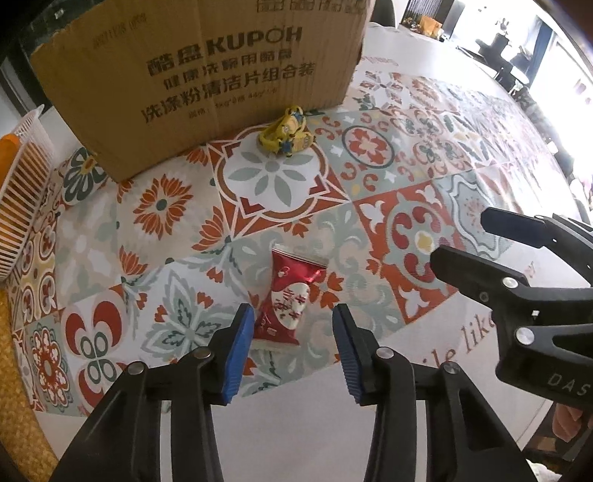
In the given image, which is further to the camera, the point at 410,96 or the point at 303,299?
the point at 410,96

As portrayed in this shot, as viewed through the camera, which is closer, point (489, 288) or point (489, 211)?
point (489, 288)

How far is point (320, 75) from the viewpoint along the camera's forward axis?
0.518ft

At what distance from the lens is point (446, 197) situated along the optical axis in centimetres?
18.5

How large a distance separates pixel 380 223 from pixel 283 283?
89 mm

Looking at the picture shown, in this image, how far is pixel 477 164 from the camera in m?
0.213

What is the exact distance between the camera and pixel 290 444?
0.357 ft

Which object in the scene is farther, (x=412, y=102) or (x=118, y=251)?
(x=412, y=102)

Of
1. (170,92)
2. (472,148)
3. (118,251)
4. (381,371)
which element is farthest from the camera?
(472,148)

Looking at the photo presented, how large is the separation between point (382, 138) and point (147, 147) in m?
0.209

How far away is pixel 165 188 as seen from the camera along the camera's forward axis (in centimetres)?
16.2

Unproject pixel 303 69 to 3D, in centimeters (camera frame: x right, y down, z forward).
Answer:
(0.6, -13.5, 14.6)

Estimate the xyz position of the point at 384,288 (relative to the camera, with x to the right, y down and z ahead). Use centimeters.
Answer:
(6.2, 3.2, 15.1)

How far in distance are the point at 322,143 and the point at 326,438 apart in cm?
23.0

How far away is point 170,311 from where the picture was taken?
0.132 metres

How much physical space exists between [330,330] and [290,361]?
0.106 feet

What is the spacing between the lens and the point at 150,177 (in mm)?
164

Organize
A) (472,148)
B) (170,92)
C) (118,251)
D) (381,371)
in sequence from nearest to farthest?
(381,371), (170,92), (118,251), (472,148)

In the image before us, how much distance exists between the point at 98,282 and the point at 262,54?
0.682ft

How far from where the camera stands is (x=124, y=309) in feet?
0.419

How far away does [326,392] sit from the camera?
0.124 m

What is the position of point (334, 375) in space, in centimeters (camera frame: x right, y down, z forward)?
(2.4, 8.6, 12.8)

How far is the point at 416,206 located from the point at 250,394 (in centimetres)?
19.0
